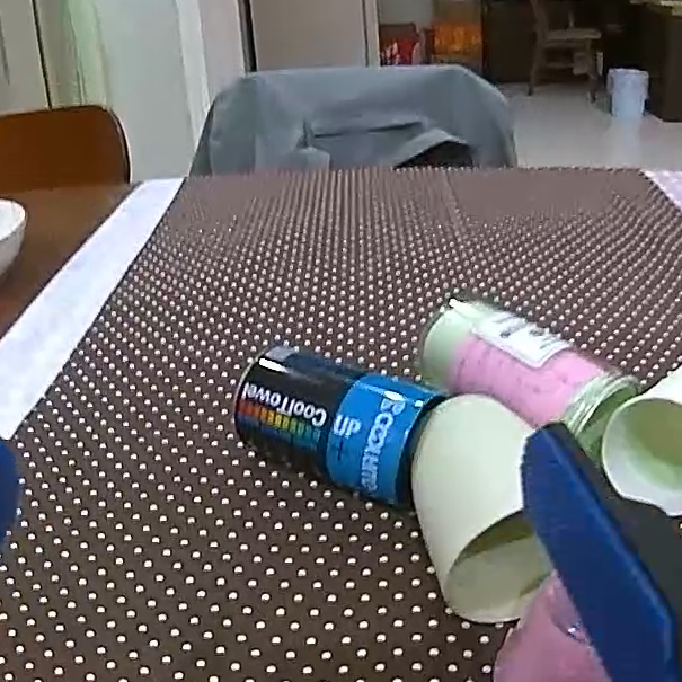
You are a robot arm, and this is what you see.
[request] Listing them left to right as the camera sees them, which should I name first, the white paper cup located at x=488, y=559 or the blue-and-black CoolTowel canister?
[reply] the blue-and-black CoolTowel canister
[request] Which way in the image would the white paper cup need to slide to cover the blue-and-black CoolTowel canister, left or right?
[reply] left
